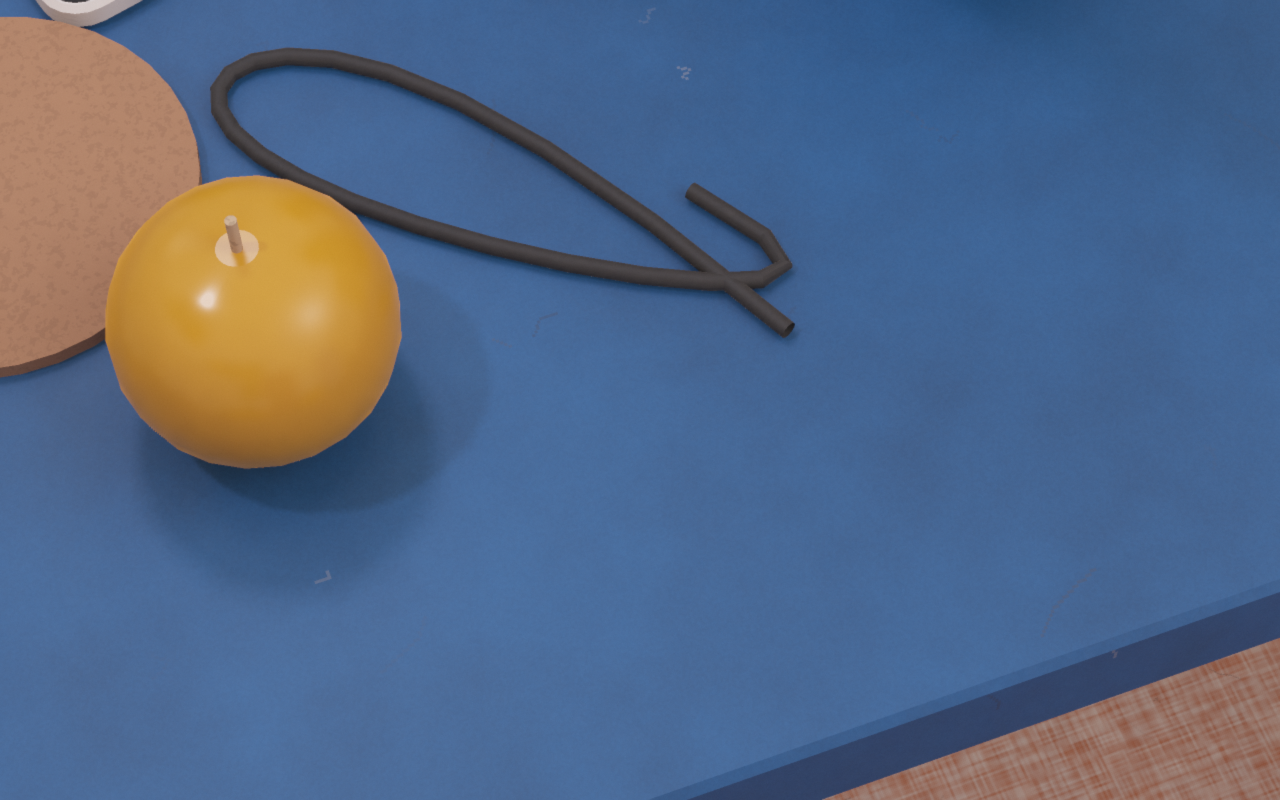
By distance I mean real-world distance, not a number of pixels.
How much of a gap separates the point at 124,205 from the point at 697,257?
0.131 m

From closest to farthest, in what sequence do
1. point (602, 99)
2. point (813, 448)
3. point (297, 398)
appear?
point (297, 398) < point (813, 448) < point (602, 99)

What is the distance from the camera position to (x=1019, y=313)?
0.663 metres

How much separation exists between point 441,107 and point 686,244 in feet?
0.231

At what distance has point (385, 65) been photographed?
694mm

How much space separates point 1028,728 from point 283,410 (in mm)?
1042

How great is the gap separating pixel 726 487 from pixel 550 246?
2.89 inches

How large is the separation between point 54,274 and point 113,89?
0.170 ft

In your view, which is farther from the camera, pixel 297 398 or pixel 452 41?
pixel 452 41

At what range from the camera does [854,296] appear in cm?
66.5

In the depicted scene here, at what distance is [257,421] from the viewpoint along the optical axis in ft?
1.992

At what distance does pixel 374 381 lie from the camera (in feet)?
2.032

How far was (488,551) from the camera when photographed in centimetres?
63.4

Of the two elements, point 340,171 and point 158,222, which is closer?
point 158,222

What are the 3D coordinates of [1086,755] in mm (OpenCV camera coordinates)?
(238, 190, 1587)

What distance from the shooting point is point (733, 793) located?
0.613m

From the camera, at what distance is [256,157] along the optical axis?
2.238 ft

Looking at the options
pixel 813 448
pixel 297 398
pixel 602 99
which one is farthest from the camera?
pixel 602 99

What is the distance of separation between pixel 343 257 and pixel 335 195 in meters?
0.067

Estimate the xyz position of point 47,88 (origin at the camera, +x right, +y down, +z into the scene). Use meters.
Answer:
(-0.138, -0.072, 0.692)

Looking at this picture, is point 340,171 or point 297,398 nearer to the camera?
point 297,398

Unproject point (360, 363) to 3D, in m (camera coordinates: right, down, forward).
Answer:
(-0.058, -0.008, 0.612)

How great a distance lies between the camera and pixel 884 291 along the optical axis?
2.185 feet
